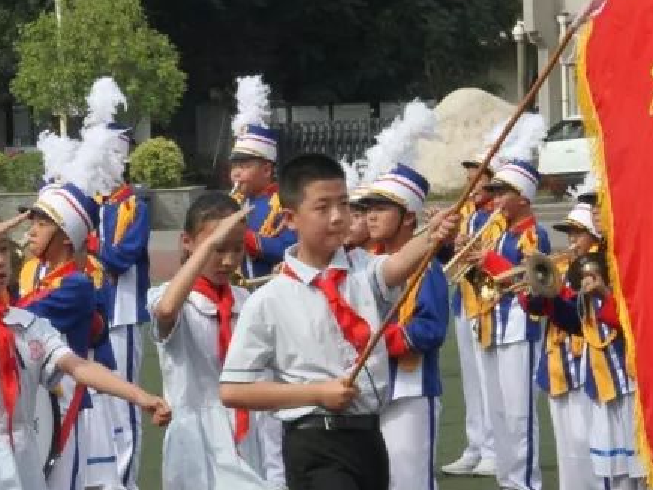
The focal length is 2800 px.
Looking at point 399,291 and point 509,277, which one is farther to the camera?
point 509,277

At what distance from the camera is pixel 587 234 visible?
12.5 meters

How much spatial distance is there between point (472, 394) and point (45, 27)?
102 ft

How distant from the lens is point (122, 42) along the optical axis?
46.6 m

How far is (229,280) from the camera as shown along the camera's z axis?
446 inches

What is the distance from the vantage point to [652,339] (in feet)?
26.2

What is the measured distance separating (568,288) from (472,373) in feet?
15.3

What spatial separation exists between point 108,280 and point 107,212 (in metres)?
1.12

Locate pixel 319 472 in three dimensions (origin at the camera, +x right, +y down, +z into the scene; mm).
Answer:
(-19, 656, 8044)

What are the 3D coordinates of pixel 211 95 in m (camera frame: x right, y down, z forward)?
(-2.55, -3.33, 62.46)

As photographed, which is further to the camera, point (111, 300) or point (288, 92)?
point (288, 92)

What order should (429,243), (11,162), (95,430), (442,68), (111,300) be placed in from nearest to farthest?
1. (429,243)
2. (95,430)
3. (111,300)
4. (11,162)
5. (442,68)

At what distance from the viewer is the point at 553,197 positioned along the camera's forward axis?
4485 centimetres

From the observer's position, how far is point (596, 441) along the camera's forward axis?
12.1 m

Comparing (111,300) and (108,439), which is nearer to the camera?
(108,439)

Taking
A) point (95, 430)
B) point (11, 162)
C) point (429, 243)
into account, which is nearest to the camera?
point (429, 243)

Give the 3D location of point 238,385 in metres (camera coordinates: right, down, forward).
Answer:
(-0.26, 0.41, 8.14)

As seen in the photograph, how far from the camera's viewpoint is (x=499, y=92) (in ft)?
231

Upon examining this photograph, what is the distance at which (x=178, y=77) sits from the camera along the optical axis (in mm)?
48247

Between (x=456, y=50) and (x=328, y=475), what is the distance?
54927 mm

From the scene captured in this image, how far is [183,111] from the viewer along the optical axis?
209 feet

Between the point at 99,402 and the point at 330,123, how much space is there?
156 ft

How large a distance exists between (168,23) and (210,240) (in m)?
52.8
